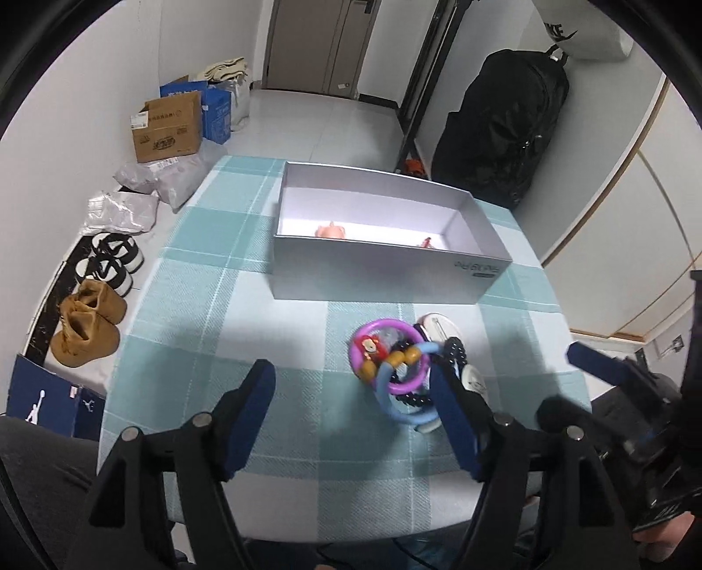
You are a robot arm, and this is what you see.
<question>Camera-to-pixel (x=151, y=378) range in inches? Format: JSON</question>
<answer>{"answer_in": 5.5}</answer>
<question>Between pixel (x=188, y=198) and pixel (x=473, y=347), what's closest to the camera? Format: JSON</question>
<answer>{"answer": "pixel (x=473, y=347)"}</answer>
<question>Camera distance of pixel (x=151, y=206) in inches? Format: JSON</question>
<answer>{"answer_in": 28.0}</answer>
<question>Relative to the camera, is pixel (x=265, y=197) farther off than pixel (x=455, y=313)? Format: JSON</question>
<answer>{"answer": true}</answer>
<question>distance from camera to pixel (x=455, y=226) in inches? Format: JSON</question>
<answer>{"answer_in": 10.6}</answer>
